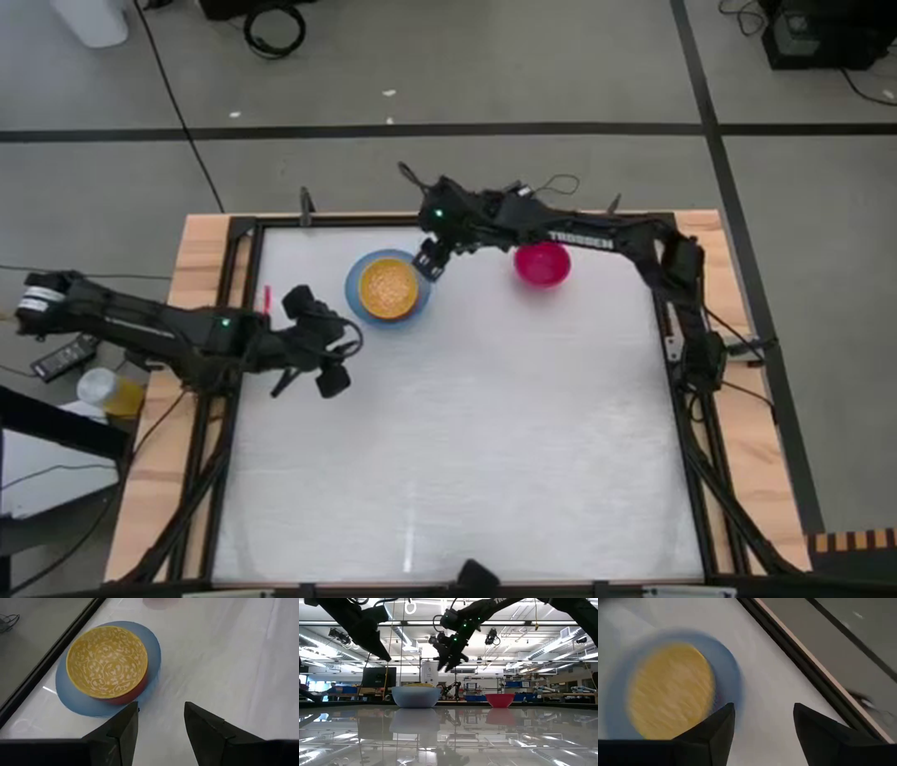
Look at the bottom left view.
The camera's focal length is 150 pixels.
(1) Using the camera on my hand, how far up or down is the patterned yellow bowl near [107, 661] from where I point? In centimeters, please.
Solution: Moving 0.8 cm up aligns it.
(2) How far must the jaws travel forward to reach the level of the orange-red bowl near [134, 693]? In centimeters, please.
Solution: 9.2 cm along the approach axis.
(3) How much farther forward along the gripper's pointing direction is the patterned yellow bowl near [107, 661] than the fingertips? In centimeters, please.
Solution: It's 13.7 cm.
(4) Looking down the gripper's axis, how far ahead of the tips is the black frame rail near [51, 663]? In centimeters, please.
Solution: Looks like 23.8 cm.
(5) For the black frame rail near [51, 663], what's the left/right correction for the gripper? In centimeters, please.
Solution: Around 23.5 cm left.
